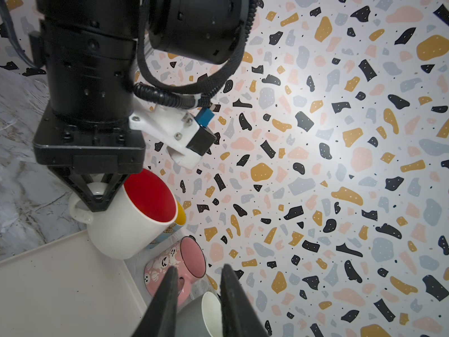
Where, right or left, would the handle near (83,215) be in a left-right mirrored copy of the picture?
1) left
2) right
2
Suppose the arm on whichever side of the frame is closer handles the handle. Is that the right-side arm?
1) yes
2) no
2
Would you agree or disagree that, from the camera's view, the mug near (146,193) is not on the gripper's left?
1) agree
2) disagree
2
